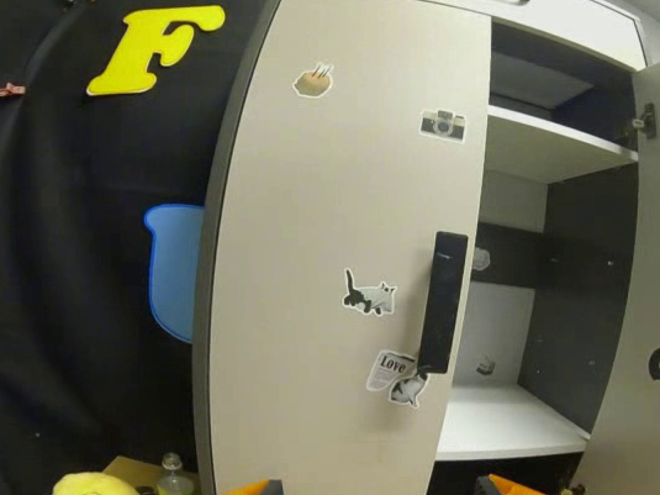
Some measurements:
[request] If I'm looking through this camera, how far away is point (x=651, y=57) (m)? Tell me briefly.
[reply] The distance from the camera to point (x=651, y=57) is 0.376 meters.
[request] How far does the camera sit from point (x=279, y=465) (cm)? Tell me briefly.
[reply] The estimated depth of point (x=279, y=465) from the camera is 37.3 centimeters.
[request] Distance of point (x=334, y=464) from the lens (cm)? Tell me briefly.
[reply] Measured from the camera, point (x=334, y=464) is 37.5 centimeters away.
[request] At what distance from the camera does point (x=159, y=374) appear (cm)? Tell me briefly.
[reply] The camera sees point (x=159, y=374) at a depth of 73.5 centimeters.
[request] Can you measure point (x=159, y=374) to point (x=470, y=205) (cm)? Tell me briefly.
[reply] In the real scene, point (x=159, y=374) and point (x=470, y=205) are separated by 70.4 centimeters, point to point.
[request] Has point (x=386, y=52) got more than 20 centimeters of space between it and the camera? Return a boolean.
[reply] True
